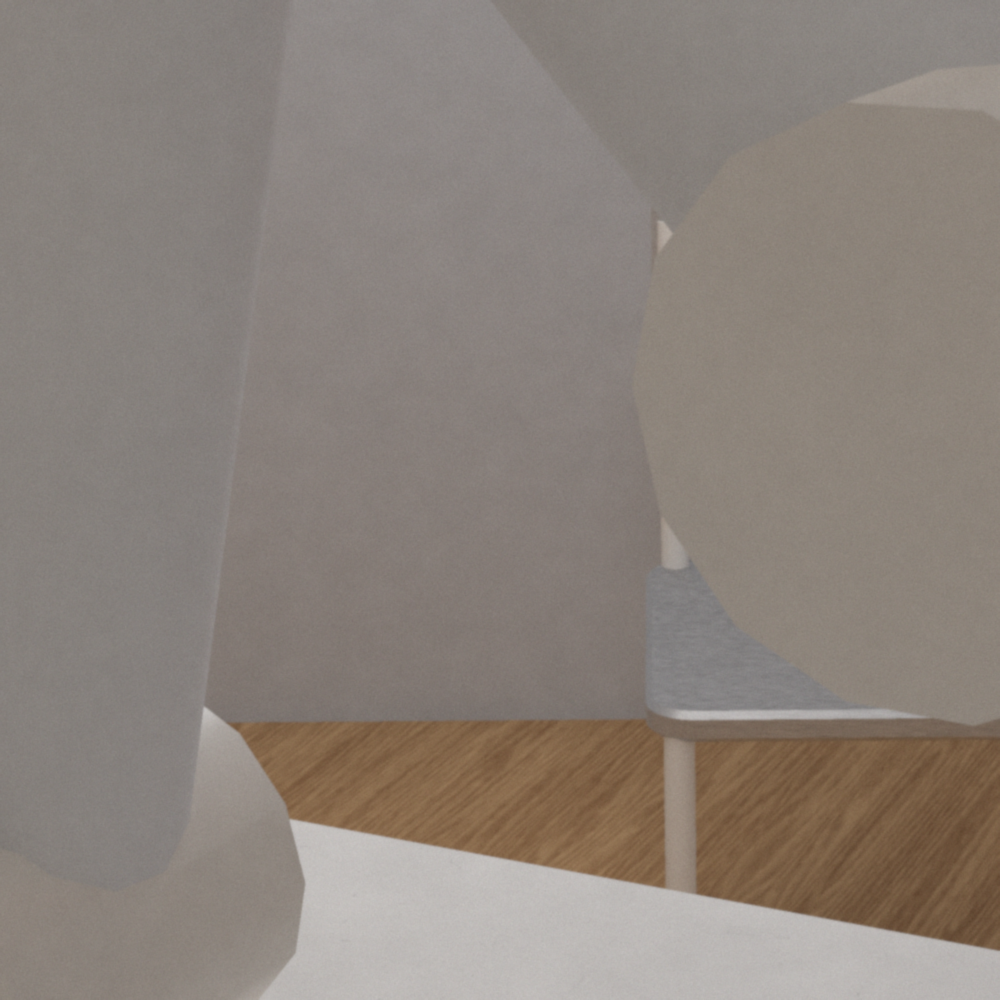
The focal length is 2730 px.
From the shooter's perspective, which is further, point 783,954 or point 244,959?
point 783,954

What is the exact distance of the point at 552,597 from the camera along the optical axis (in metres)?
3.567

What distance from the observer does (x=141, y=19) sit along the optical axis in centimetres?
61.3

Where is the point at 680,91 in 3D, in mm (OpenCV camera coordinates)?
(33, -74, 492)

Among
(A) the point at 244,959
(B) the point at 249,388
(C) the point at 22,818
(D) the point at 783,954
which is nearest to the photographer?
(C) the point at 22,818

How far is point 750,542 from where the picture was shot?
47.9 cm

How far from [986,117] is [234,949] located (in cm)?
40.3

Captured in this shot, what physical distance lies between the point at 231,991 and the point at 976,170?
0.408m

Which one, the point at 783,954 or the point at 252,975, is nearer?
the point at 252,975

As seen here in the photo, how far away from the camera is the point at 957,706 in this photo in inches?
18.31

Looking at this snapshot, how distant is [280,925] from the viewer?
0.775m

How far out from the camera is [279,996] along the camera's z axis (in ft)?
3.426

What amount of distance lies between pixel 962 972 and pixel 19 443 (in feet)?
1.722

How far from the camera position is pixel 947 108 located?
1.431 feet

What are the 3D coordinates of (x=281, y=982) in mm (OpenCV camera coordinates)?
(-84, 186, 1055)

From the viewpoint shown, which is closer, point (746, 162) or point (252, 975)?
point (746, 162)

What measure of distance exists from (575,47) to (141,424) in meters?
0.191

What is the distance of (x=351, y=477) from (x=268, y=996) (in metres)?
2.498

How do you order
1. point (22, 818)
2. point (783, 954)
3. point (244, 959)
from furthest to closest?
point (783, 954)
point (244, 959)
point (22, 818)

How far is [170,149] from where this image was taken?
2.067 ft

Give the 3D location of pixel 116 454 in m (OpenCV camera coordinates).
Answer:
(-0.093, -0.011, 0.660)

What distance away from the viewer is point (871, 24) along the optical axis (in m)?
0.478

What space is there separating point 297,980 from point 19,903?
372 millimetres
